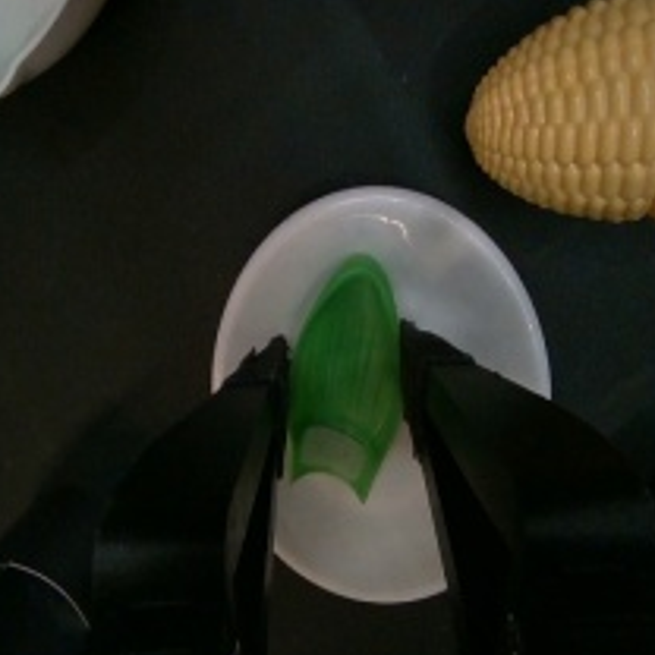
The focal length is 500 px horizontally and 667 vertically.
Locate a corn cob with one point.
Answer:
(599, 102)

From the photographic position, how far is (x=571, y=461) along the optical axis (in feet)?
0.258

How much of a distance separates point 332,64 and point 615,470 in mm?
108

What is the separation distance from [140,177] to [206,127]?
0.083 ft

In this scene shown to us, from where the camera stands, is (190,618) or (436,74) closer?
(190,618)

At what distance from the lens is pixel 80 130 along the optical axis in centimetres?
15.5

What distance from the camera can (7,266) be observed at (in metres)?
0.167

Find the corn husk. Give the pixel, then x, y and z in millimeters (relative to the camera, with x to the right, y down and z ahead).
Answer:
[347, 354], at (6, 5, 137)

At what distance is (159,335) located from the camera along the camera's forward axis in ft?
0.539

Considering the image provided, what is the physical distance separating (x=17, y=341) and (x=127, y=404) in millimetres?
43

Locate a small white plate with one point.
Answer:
(436, 543)

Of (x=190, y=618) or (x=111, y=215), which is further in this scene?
(x=111, y=215)

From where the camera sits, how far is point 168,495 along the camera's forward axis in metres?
0.076

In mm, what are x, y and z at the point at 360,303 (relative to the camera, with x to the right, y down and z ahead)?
(9, -5, 138)

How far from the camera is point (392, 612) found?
6.88 inches

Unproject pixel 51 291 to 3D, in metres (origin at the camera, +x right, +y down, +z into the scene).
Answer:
(-0.094, -0.009, 0.166)

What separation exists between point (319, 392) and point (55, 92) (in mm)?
111

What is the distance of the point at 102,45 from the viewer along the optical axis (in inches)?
5.88

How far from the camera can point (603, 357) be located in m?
0.150
